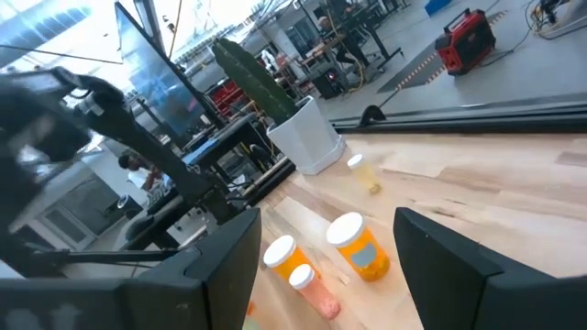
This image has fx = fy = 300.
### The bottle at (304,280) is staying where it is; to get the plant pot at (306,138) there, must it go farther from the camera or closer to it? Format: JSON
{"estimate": "closer"}

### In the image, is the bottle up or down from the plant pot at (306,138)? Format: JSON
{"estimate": "down"}

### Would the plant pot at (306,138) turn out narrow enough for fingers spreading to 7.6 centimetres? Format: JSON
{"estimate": false}

